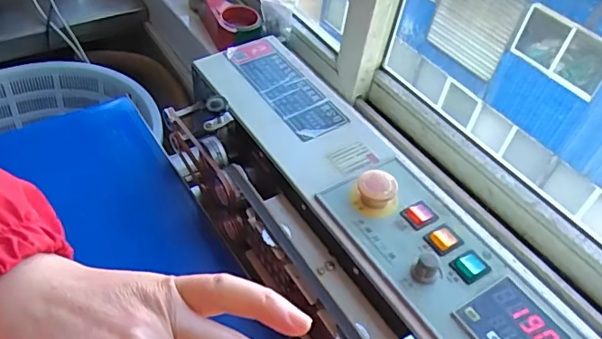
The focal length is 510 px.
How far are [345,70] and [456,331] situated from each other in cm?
52.7

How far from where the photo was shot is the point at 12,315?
0.718ft

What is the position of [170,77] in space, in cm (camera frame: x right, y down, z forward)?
(-34.7, -24.4, 132.3)

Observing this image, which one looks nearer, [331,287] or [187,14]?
[331,287]

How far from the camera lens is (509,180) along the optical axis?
2.473 ft

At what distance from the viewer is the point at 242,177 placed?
583 millimetres

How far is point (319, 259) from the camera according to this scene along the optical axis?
0.53 metres

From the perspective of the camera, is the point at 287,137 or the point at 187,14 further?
the point at 187,14

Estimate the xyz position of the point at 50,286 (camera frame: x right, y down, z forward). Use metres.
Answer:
(-0.116, 0.054, 0.232)

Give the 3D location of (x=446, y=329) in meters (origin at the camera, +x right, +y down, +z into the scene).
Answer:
(0.123, 0.136, 0.461)

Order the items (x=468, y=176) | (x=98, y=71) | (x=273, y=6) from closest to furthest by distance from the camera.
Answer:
1. (x=468, y=176)
2. (x=273, y=6)
3. (x=98, y=71)

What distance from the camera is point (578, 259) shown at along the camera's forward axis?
0.69 m

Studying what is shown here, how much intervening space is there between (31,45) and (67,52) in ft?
0.27

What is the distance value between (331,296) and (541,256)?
376 mm

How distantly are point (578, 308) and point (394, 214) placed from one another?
31.5 centimetres

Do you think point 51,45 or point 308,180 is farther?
point 51,45

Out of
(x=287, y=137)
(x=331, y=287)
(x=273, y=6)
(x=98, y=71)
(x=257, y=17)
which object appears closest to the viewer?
(x=331, y=287)

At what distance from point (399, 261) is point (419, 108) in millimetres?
419

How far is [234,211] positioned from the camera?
597mm

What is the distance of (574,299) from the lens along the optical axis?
69.1 centimetres

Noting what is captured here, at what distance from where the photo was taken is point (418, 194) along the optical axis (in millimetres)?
551

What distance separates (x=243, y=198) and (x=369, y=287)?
0.17 meters

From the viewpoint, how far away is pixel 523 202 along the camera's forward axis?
73.5 cm
